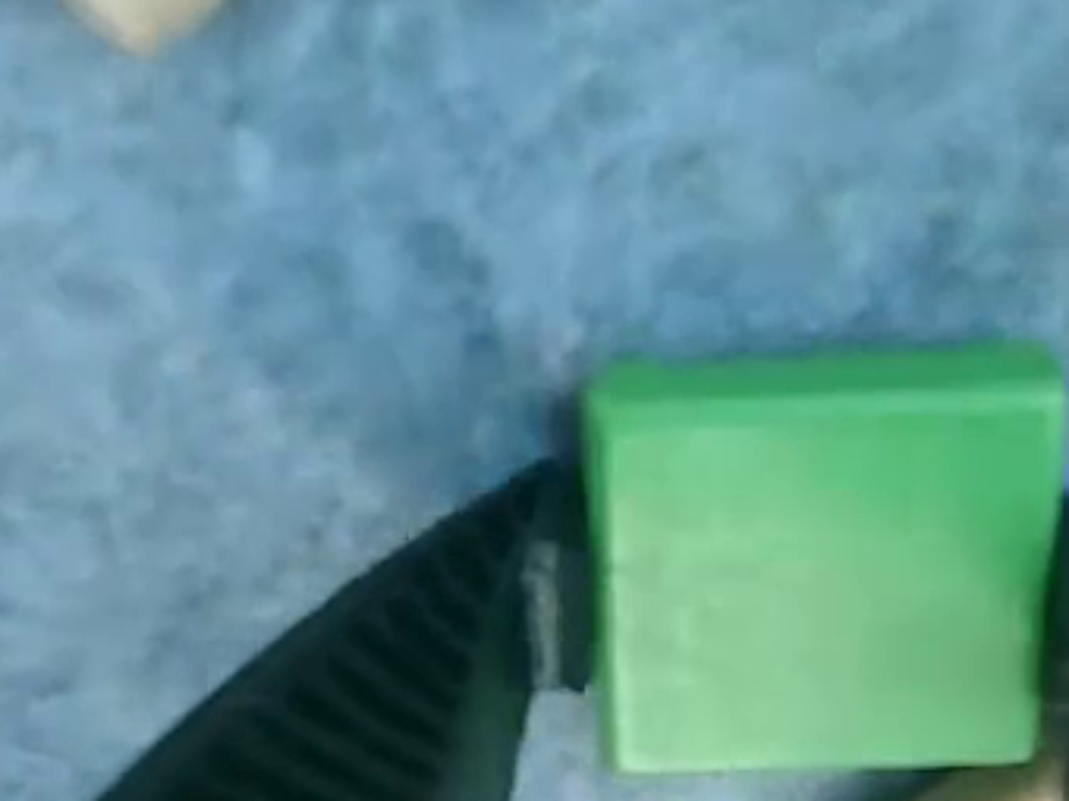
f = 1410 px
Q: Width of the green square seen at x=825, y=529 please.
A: Maybe 0.032 m.
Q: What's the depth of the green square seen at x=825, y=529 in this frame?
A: The green square seen at x=825, y=529 sits about 0.100 m away.
